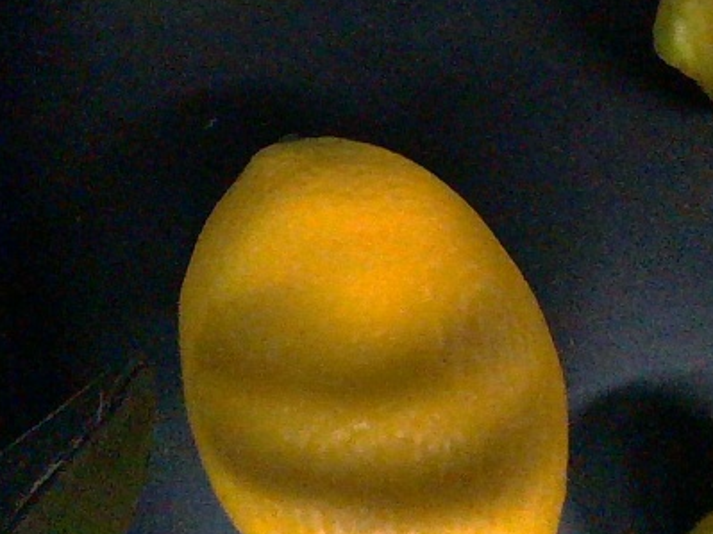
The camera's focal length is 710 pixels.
up-down alignment to the lemon, tool frame: 0.1 cm up
the lemon left or right of hand: left
